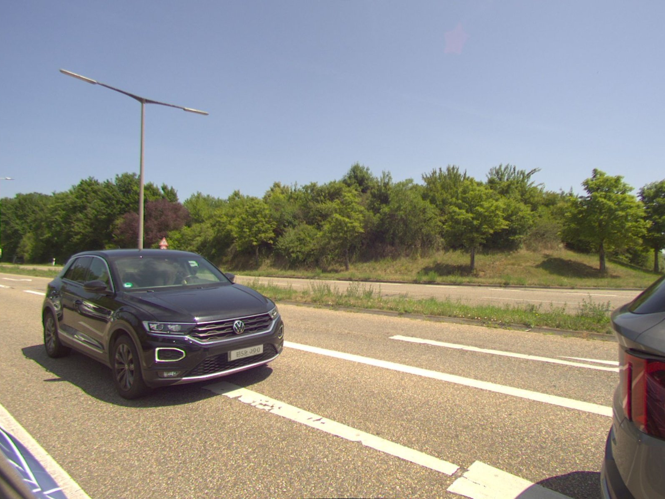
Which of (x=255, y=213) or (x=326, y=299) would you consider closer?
(x=326, y=299)

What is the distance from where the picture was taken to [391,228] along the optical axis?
3412 cm

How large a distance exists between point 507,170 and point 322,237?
69.1ft

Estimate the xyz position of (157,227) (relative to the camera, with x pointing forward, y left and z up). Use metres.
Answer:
(51.75, 21.38, 2.59)

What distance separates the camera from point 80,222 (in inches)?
2517

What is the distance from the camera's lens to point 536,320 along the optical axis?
766 centimetres

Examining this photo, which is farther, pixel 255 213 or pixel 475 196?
pixel 255 213

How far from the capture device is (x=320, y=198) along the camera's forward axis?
3969 centimetres

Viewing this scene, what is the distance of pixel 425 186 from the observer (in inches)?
1413

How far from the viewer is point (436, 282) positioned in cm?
2078

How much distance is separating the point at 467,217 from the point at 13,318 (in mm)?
23077

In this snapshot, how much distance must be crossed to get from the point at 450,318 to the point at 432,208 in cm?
2362

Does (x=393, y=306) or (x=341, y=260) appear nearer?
(x=393, y=306)

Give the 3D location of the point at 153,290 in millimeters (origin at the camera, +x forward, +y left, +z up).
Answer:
(6024, 2546, -566)

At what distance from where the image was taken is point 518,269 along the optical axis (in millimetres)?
28161

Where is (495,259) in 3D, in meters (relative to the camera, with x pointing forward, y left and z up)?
(29.93, -11.95, -0.74)

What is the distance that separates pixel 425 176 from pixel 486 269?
10.4m

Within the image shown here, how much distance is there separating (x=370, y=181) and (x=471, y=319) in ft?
117

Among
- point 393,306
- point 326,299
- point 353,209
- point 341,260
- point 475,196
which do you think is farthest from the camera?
point 341,260

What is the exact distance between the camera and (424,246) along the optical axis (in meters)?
32.8

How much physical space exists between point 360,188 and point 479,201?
16.9 metres

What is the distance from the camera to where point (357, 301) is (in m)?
11.0

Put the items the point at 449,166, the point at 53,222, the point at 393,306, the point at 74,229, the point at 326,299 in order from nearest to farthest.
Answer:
the point at 393,306, the point at 326,299, the point at 449,166, the point at 74,229, the point at 53,222
